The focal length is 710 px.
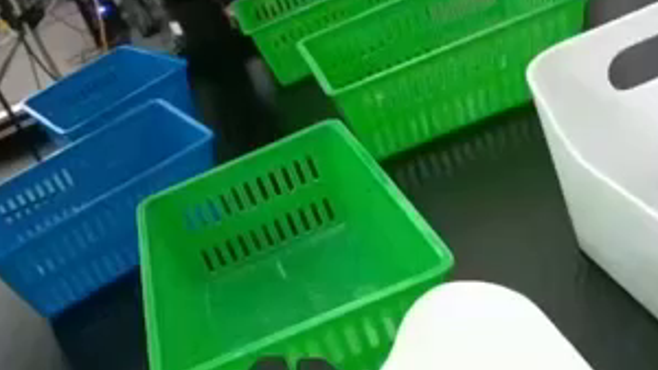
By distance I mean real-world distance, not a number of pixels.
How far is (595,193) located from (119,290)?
0.31 metres

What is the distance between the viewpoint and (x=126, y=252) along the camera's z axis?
46.3 cm

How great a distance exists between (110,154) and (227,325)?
19.4 cm

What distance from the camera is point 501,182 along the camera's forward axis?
40.9 cm

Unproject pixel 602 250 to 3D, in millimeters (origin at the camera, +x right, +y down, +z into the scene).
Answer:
(108, 28, 301)

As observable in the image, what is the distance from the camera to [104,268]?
1.502 ft

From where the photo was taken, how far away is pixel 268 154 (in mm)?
410

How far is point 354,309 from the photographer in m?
0.26

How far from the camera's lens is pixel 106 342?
418mm

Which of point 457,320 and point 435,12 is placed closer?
point 457,320

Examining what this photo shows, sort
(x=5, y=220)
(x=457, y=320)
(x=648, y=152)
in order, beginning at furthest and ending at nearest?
1. (x=5, y=220)
2. (x=648, y=152)
3. (x=457, y=320)

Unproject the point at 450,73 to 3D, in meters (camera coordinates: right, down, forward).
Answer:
(0.074, -0.069, 0.476)

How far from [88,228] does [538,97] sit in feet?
0.91

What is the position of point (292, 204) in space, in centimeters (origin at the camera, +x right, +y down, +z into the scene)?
(-2.3, 1.2, 42.2)

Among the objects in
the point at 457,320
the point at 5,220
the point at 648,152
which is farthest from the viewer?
the point at 5,220

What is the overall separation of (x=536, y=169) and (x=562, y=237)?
0.205 feet

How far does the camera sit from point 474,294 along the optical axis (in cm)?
19.9

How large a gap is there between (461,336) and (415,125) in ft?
0.97

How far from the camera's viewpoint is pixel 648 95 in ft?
1.14

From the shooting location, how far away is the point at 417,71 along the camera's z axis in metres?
0.47

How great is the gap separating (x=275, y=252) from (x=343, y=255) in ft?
0.15

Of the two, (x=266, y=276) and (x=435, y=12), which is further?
(x=435, y=12)
